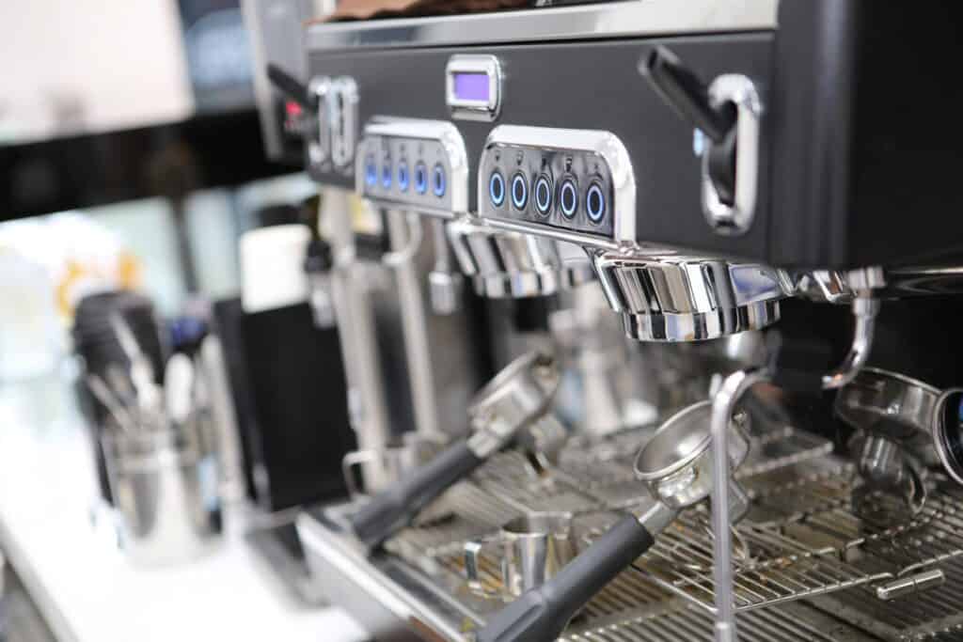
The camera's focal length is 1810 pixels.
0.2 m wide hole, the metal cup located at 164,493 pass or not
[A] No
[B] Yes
B

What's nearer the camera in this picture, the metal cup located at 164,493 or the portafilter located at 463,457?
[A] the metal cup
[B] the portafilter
B

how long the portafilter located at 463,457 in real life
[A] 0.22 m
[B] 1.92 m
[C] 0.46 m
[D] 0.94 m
A

